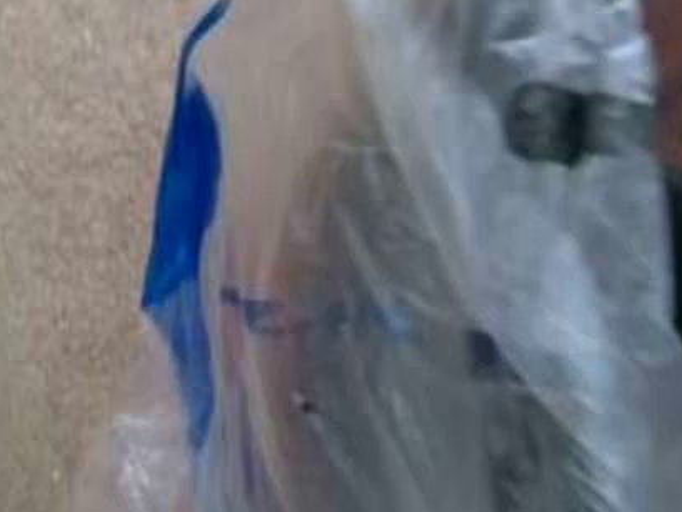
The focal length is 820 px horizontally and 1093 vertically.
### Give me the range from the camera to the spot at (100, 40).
326 mm

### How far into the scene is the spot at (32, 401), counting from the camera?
294 mm

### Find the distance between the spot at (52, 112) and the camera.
313 mm

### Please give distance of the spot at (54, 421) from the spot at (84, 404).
12 mm

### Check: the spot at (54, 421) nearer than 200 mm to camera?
nope

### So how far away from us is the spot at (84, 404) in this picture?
302 mm

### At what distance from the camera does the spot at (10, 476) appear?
287 mm

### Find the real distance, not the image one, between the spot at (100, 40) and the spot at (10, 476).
135 mm

